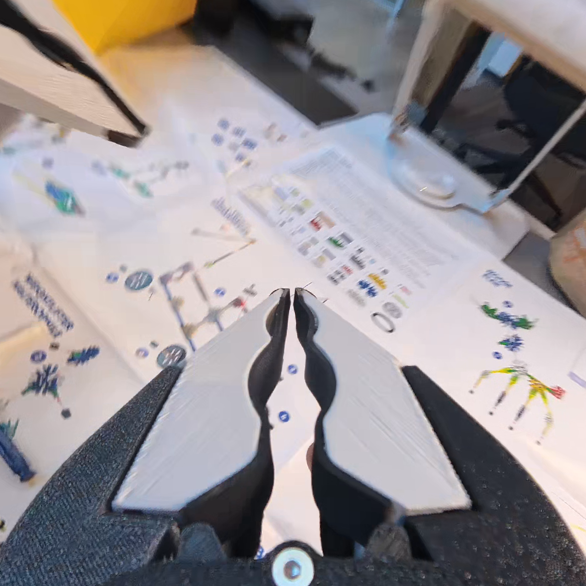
Query: Which has the larger distance to the camera, point (505,397) or point (171,449)? Answer in a sentence.
Result: When point (505,397) and point (171,449) are compared by camera distance, the farther is point (505,397).
Query: Depth to point (10,257), please. Tell me briefly.
Result: The range from the camera to point (10,257) is 21.9 centimetres.
Query: depth from camera for point (12,426)
Tell me briefly.
Result: Looking through the camera, point (12,426) is about 16.5 centimetres away.
Query: Estimate the camera's range to point (32,129). Tell me briefly.
Result: The z-distance from the camera to point (32,129) is 28.9 centimetres.
Query: depth of point (39,207)
Tell me briefly.
Result: The scene depth at point (39,207) is 24.7 centimetres.
